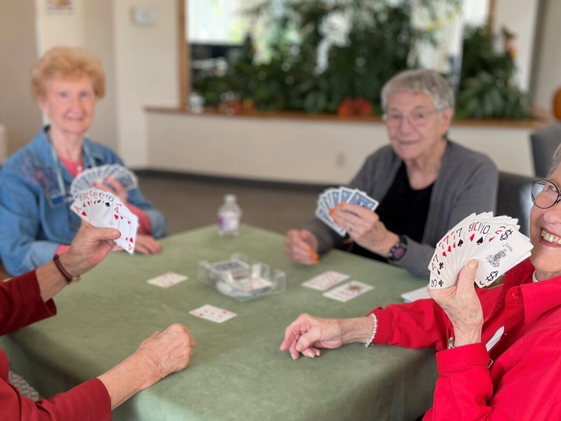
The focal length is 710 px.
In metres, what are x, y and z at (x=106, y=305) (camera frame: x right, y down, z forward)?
(-0.46, 0.25, 1.85)

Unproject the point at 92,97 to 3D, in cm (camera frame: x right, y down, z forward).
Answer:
(-71, -42, 265)

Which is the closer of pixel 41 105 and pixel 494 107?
pixel 41 105

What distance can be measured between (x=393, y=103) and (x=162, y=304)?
3.62 feet

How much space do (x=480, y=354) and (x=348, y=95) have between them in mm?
5930

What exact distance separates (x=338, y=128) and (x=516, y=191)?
387cm

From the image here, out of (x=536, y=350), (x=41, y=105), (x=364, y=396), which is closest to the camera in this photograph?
(x=536, y=350)

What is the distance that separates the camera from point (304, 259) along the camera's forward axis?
221 centimetres

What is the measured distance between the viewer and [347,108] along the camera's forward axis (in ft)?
22.2

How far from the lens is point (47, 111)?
8.69 ft

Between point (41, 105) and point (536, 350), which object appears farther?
point (41, 105)

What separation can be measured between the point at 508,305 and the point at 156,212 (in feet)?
5.41

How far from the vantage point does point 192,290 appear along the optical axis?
197 centimetres

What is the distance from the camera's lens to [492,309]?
149 centimetres

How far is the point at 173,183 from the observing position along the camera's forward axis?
7.10m

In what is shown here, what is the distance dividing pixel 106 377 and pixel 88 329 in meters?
0.36

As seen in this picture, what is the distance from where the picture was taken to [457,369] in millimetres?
1194

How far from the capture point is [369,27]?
704 centimetres

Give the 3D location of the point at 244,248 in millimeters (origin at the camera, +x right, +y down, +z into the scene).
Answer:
(-124, 129, 2376)

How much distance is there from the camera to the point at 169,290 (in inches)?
77.4

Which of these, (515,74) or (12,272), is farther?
(515,74)

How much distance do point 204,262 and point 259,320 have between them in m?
0.41

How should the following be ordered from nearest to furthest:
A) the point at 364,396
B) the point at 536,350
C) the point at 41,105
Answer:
the point at 536,350 → the point at 364,396 → the point at 41,105
